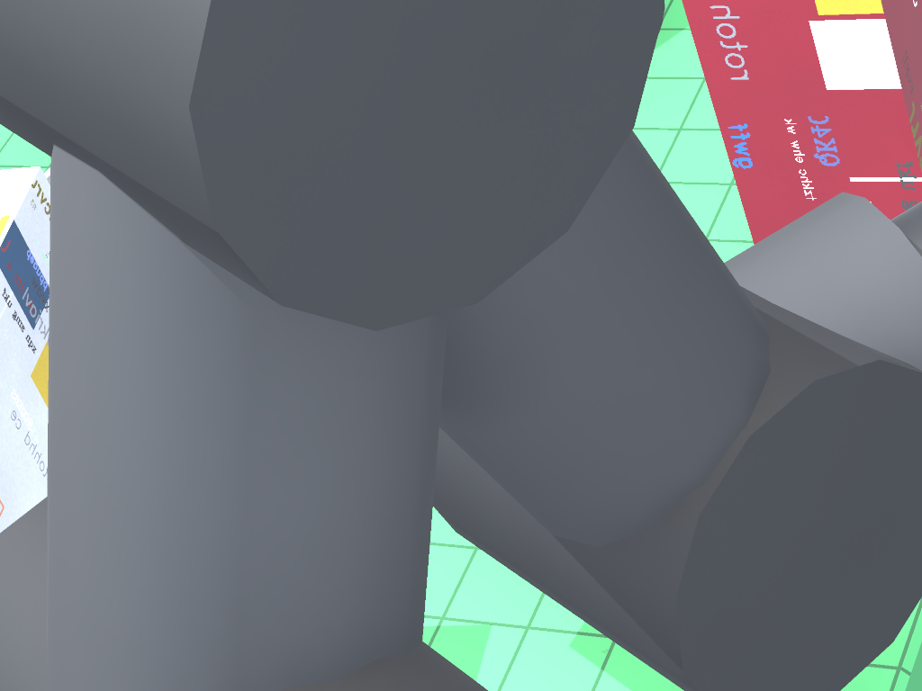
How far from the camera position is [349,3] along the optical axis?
1.363 feet

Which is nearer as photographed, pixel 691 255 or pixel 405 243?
pixel 405 243

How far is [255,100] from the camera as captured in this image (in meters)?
0.411

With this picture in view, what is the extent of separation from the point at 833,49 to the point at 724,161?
15.7 centimetres

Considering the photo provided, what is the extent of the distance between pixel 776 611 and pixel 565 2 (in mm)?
237

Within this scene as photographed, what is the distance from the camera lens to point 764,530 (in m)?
0.625

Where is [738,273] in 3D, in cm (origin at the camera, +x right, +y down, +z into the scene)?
(6.8, -1.8, 66.5)

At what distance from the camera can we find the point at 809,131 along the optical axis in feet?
2.449

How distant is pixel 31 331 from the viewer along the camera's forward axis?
636 mm

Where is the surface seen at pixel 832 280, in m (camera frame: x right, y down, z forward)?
(0.089, -0.016, 0.653)

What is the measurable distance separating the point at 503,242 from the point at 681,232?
11.8cm

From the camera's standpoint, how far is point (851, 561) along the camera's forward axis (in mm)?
650

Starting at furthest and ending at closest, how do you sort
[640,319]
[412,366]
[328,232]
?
[640,319] > [412,366] > [328,232]

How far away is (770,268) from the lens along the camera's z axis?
2.171 feet

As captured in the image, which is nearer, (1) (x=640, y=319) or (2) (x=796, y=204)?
(1) (x=640, y=319)

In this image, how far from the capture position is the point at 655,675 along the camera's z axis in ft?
2.379

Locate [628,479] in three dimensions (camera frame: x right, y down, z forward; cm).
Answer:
(3.7, 2.9, 59.5)

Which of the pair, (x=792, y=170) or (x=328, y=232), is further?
(x=792, y=170)

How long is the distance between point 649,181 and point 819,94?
0.198 meters

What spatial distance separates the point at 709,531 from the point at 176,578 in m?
0.172

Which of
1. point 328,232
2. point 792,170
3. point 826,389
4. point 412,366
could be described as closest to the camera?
point 328,232

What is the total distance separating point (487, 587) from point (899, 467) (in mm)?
159

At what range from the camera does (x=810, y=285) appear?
0.653 metres
